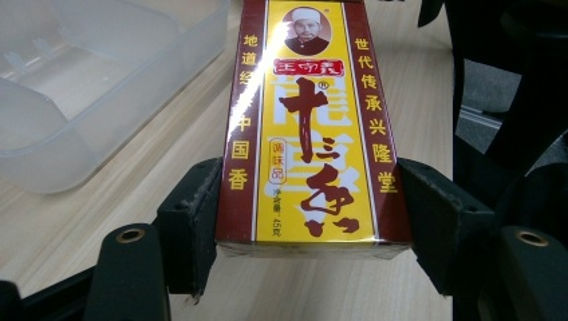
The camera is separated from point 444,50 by 14 in.
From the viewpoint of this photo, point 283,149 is 4 in away.
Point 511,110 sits 17 in from the camera.
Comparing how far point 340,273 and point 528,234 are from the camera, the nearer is point 528,234.
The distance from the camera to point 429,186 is 3 in.
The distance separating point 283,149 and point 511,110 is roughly 19 in.
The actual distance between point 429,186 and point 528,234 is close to 1 in.
